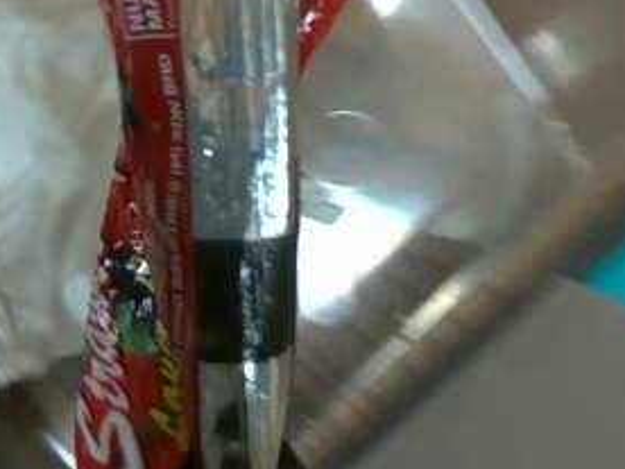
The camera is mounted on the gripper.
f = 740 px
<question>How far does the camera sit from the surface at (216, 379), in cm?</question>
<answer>6.8 centimeters.</answer>
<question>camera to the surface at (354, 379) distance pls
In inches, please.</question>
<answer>8.1 inches.</answer>
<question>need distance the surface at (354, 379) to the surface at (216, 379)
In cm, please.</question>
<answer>14.1 centimeters.</answer>
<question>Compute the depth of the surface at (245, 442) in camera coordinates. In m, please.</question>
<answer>0.069 meters.</answer>
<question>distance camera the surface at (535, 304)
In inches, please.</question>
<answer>8.2 inches.</answer>
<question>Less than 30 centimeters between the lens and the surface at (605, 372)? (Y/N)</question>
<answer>Y.</answer>
